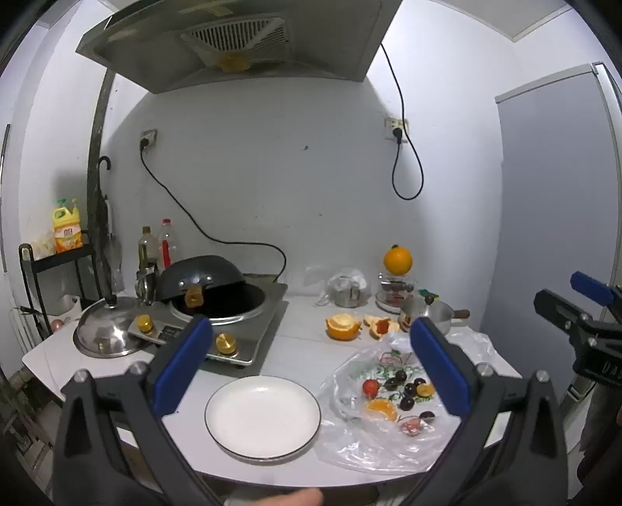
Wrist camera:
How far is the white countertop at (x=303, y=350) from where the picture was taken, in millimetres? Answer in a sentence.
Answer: I'd estimate 541 mm.
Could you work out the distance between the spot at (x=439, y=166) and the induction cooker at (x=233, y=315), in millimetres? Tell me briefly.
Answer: Approximately 878 mm.
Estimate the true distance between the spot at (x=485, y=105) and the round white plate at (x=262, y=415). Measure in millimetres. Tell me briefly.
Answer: Roughly 1368 mm.
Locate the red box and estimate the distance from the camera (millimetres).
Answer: There isn't a red box in this view.
